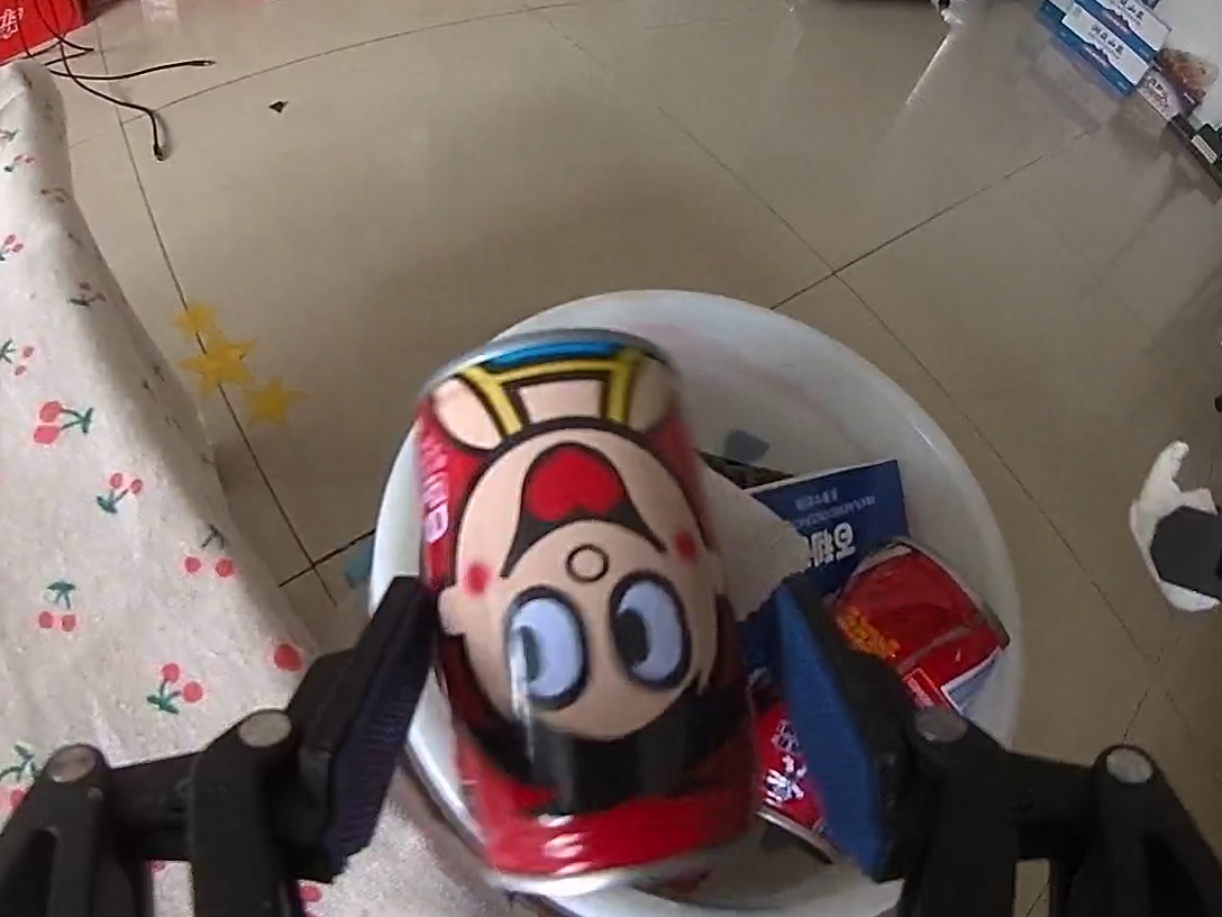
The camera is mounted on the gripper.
The red drink can at column 586, row 663 lies at roughly 3.5 inches from the camera.
The red drink can at column 586, row 663 has a width of 1.7 inches.
